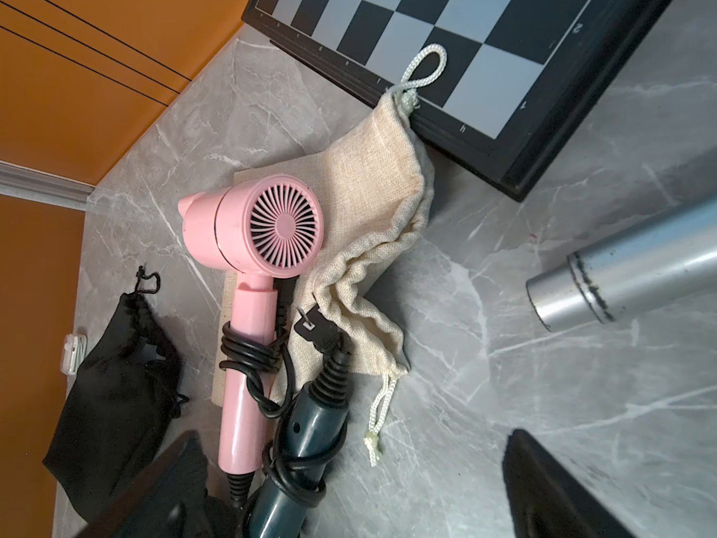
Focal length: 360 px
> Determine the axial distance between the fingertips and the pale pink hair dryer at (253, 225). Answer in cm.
Approximately 15.0 cm
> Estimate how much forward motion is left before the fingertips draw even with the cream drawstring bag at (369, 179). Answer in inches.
Approximately 6.5 in
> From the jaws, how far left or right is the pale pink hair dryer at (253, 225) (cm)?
6.7 cm left
